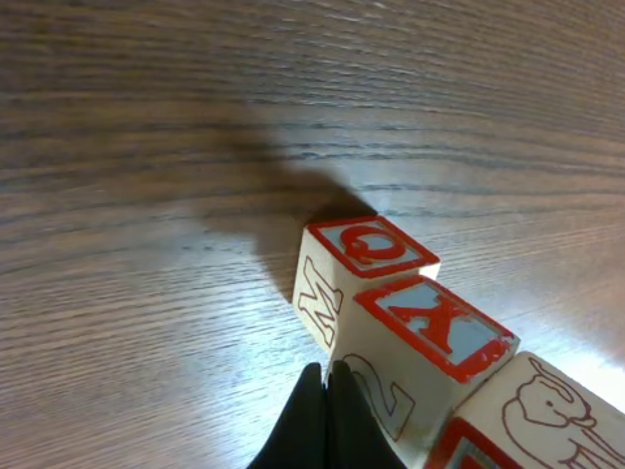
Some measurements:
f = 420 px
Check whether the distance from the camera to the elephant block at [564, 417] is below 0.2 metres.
yes
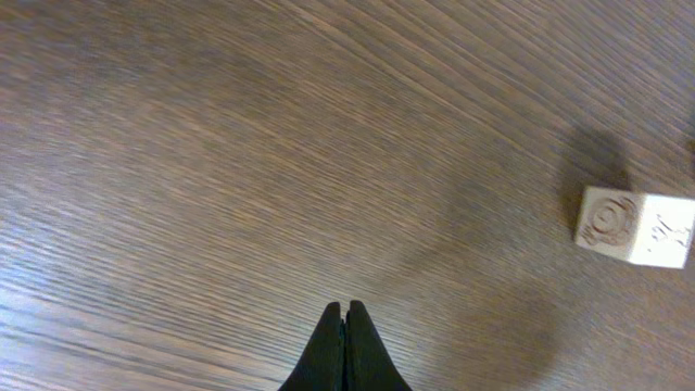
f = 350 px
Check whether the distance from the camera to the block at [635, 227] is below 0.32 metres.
yes
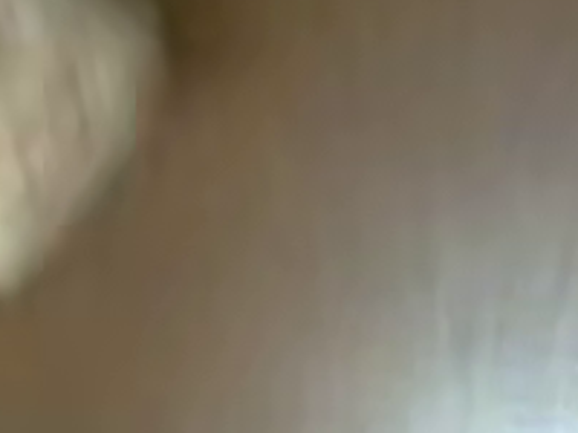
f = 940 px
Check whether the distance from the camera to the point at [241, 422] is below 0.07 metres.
no
